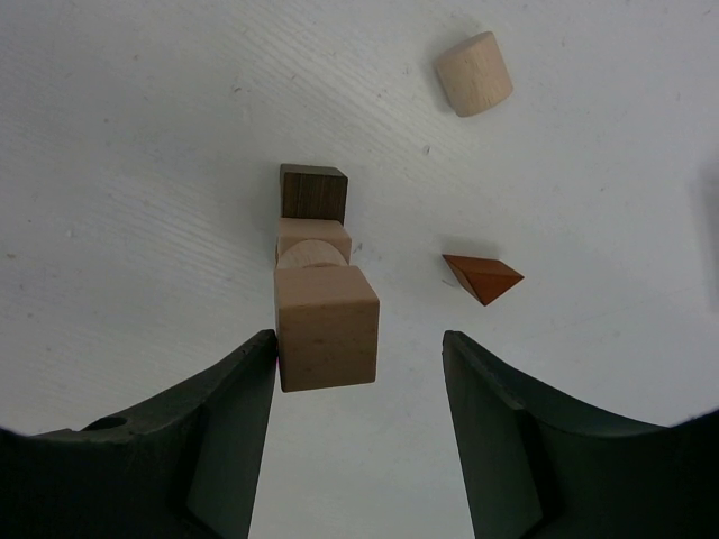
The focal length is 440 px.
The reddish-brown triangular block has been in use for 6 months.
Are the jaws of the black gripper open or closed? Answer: They are open
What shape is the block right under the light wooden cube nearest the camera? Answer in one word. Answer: Cylinder
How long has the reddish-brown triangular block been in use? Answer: 6 months
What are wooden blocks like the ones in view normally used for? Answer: They are normally used for stacking and building as toys.
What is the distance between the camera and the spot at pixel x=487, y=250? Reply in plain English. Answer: From the viewpoint of this photo, the spot at pixel x=487, y=250 is 0.265 meters away.
